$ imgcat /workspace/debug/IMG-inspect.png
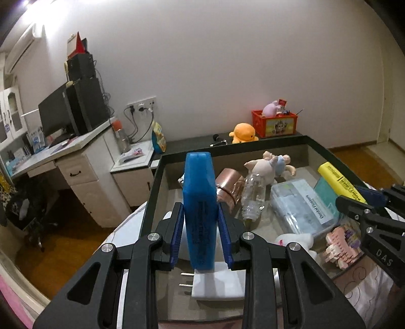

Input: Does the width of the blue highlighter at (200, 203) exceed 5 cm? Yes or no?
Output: No
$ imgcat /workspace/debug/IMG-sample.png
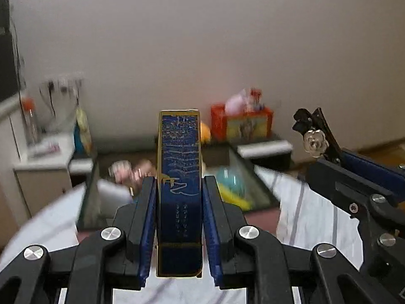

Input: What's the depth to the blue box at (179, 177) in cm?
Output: About 11.3 cm
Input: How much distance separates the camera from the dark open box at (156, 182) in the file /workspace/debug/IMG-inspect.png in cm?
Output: About 20.3 cm
